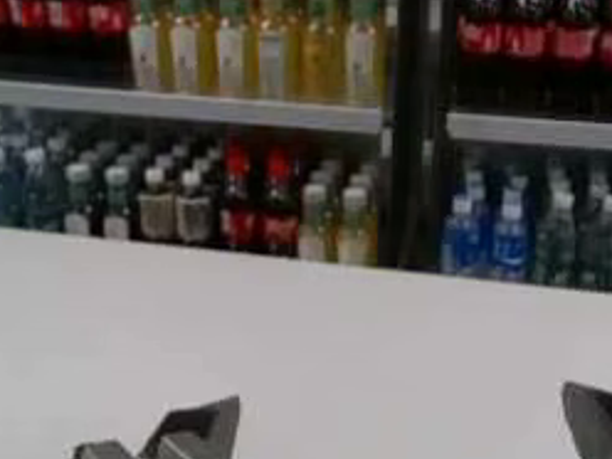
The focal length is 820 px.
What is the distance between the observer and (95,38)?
1423 mm

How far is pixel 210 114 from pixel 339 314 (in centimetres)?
87.4

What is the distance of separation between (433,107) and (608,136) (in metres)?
0.280

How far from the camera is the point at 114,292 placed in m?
0.597

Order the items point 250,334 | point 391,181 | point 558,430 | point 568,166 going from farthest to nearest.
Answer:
point 568,166, point 391,181, point 250,334, point 558,430

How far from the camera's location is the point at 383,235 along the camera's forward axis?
134.8 cm

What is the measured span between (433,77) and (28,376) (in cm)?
83.9

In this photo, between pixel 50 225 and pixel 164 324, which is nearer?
pixel 164 324

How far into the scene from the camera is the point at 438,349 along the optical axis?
0.534 metres

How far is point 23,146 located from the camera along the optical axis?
61.60 inches

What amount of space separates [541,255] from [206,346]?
0.928 m

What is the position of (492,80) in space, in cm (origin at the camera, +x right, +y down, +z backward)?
(30.0, -23.9, -129.0)

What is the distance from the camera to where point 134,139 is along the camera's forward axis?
5.526 ft

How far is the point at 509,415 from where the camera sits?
471 millimetres

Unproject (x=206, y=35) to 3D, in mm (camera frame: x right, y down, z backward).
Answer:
(-161, -319, -1373)

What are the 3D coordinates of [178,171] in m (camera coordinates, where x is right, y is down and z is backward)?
(-0.227, -0.105, -1.517)

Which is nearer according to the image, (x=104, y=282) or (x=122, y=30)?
(x=104, y=282)

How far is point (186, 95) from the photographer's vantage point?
1.402 metres

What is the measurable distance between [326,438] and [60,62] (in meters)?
1.167

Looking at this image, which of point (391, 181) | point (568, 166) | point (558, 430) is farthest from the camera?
point (568, 166)

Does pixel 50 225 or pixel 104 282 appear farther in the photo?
pixel 50 225

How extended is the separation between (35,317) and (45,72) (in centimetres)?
99.0

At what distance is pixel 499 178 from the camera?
148.6 cm
